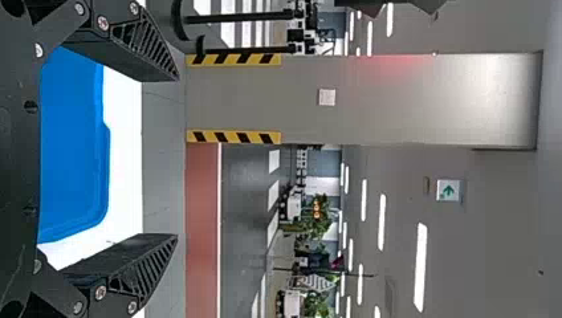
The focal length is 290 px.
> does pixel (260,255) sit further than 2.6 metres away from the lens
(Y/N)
Y
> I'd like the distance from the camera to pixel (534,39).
approximately 213.8 centimetres
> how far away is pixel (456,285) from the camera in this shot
approximately 314.1 centimetres
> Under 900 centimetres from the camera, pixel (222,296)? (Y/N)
Y
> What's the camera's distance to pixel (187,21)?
approximately 231.2 centimetres
